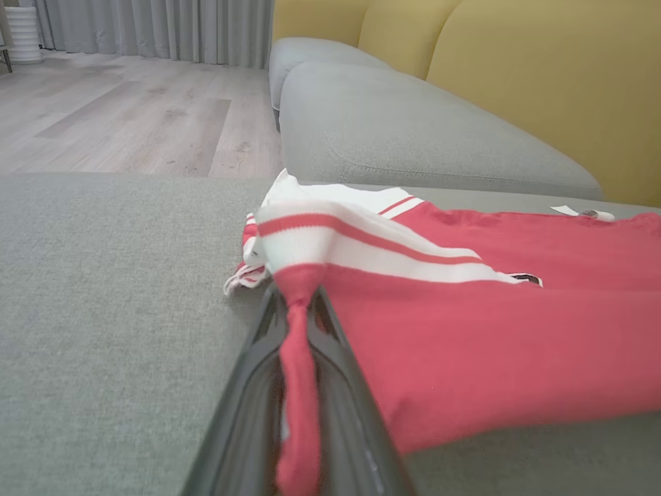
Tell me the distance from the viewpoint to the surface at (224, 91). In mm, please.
approx. 2280 millimetres

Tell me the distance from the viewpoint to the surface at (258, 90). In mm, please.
approx. 2447 millimetres

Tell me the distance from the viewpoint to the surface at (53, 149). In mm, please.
approx. 1169 millimetres

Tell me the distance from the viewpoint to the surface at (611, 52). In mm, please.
approx. 747 millimetres

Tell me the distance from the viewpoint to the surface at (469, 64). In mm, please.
approx. 1233 millimetres

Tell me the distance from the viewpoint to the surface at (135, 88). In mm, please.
approx. 2046 millimetres

